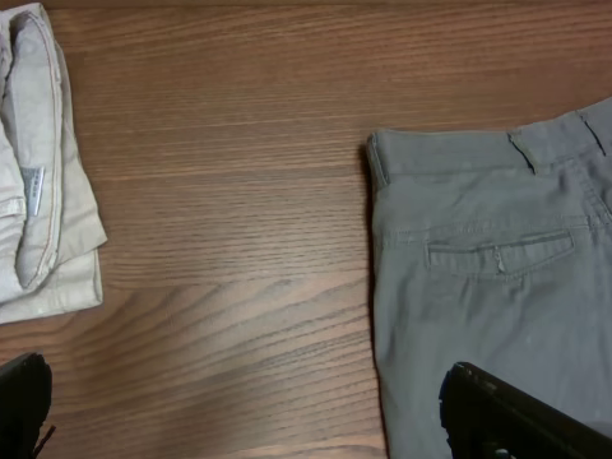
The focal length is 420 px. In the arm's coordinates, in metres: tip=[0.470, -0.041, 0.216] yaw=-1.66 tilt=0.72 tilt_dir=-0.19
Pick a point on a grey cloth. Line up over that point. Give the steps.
Grey cloth: at (515, 217)
Going straight down, the gripper lands at: (217, 352)
Gap right in the picture ~ 0.254 m
Gap up in the picture ~ 0.114 m
Picture right, in the arm's axes = (cos(yaw), sin(yaw)) = (cos(-1.66), sin(-1.66)) = (-0.089, -0.996)
Picture up, in the arm's axes = (-sin(yaw), cos(yaw)) = (0.996, -0.089)
Move = gap right * picture right + gap up * picture up = 0.254 * (-0.089, -0.996) + 0.114 * (0.996, -0.089) = (0.091, -0.263) m
Target = tip + move = (0.470, -0.041) + (0.091, -0.263) = (0.561, -0.304) m
Length of the move = sqrt(0.091**2 + (-0.263)**2) = 0.278 m
Lined up before the move (within 0.02 m)? 0.278 >= 0.02, so no
